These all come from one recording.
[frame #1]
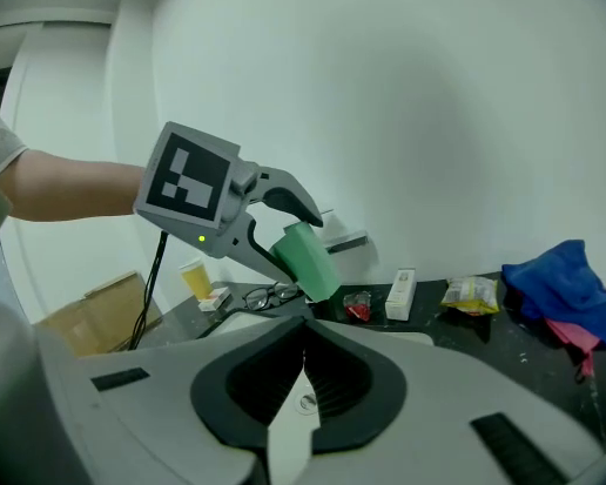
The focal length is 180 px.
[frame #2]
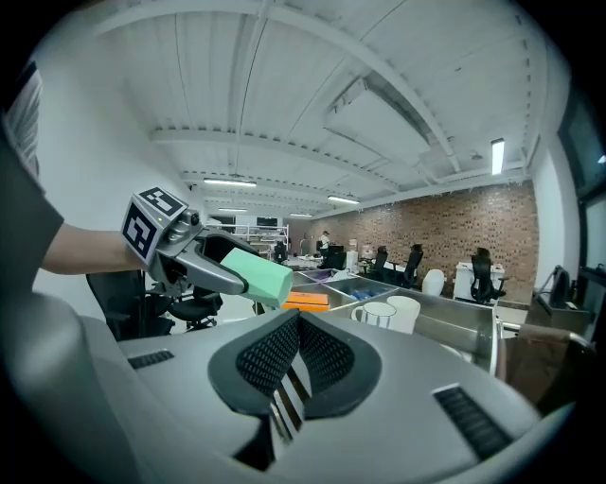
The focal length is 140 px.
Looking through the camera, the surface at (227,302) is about 92.3 inches away.
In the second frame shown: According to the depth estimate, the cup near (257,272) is 6.7 inches from the camera.
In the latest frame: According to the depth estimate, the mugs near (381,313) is 10.3 inches from the camera.
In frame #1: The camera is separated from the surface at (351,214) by 13.0 inches.
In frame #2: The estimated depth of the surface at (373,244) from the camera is 166.1 inches.
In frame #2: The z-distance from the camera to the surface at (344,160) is 101.3 inches.
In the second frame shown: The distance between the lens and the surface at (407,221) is 129.6 inches.
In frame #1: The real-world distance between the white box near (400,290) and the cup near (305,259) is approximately 6.7 inches.
